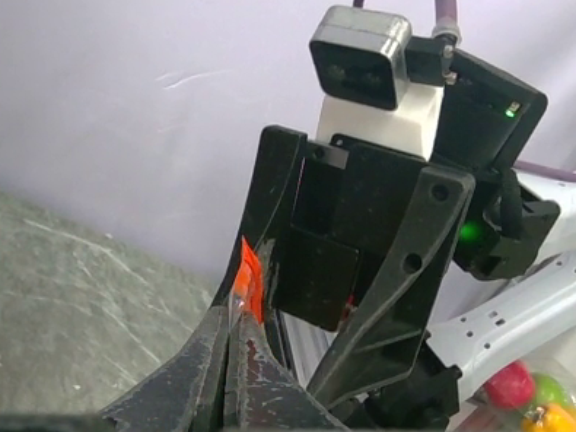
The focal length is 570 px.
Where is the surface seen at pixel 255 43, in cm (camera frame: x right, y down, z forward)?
(-3.7, -19.4, 65.7)

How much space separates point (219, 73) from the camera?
2.183 ft

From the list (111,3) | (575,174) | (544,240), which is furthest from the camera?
(111,3)

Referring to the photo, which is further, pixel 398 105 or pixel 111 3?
pixel 111 3

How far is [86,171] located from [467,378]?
1.605 feet

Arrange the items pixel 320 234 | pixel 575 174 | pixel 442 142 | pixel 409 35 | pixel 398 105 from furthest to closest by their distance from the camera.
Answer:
pixel 575 174 → pixel 442 142 → pixel 320 234 → pixel 398 105 → pixel 409 35

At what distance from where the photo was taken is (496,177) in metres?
0.36

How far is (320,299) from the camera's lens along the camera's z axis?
0.30m

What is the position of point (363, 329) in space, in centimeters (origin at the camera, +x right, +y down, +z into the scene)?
(3.1, 4.7, 23.8)

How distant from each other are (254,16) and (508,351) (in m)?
0.43

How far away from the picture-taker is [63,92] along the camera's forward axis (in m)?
0.65

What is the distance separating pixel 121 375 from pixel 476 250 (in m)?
0.32

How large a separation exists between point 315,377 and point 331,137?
128 millimetres

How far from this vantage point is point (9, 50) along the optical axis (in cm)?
62.0

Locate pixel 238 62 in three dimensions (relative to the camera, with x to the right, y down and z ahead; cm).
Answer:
(-5.7, -17.5, 66.3)

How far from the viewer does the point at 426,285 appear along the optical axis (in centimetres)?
26.7

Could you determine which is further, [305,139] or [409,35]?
[305,139]

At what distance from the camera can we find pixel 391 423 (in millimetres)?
512

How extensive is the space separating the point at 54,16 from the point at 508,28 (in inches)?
20.78

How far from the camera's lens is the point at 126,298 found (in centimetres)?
60.0

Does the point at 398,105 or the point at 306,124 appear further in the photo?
the point at 306,124

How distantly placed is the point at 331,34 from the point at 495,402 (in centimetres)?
79.0

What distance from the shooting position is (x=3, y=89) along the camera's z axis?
0.64m
